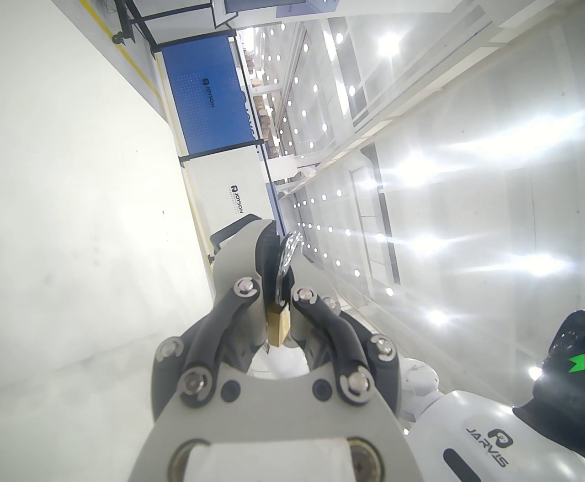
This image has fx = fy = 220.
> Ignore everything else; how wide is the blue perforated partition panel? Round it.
about 0.9 metres
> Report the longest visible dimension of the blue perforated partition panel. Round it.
about 1.5 metres
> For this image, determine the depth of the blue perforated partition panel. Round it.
about 2.8 metres
